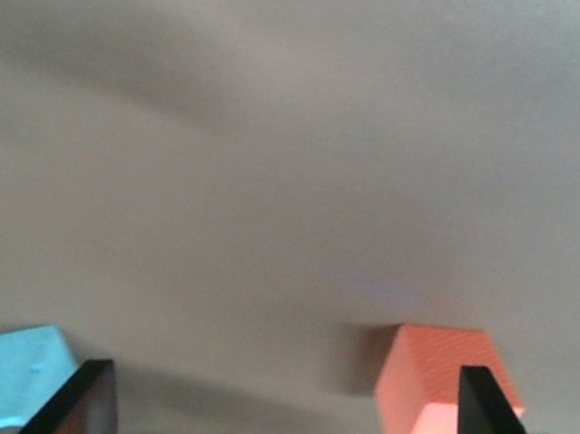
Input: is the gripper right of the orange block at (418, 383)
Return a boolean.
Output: false
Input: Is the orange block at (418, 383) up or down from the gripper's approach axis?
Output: down
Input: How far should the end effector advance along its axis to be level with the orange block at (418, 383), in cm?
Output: 15.5
